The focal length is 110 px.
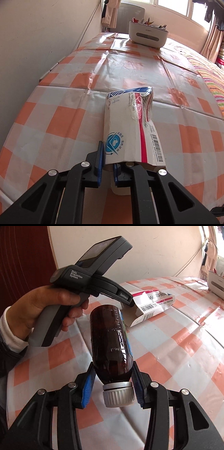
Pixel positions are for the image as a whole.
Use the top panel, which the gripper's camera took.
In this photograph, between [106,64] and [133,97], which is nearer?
[133,97]

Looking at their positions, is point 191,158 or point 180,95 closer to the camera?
point 191,158

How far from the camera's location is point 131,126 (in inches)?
4.08

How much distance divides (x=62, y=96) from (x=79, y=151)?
11.7 cm

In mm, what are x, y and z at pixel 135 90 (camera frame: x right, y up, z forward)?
(33, 30, 147)

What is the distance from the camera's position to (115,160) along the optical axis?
3.37 inches

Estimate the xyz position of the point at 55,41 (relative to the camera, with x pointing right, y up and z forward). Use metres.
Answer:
(-0.298, 0.392, 0.420)

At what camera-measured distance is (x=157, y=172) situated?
6.5cm

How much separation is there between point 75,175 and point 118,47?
17.67 inches

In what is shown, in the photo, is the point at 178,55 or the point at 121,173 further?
the point at 178,55

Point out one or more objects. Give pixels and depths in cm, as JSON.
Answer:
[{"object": "flattened carton", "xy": [129, 127], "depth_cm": 10.3}]

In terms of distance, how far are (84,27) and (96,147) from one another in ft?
3.08

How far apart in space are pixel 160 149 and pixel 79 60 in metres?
0.32

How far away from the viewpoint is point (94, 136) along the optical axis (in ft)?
0.48

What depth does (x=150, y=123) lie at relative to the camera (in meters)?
0.12

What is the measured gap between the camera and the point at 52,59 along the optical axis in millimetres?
459

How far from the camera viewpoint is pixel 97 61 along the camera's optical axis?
0.29 meters

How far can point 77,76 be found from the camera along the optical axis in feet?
0.77
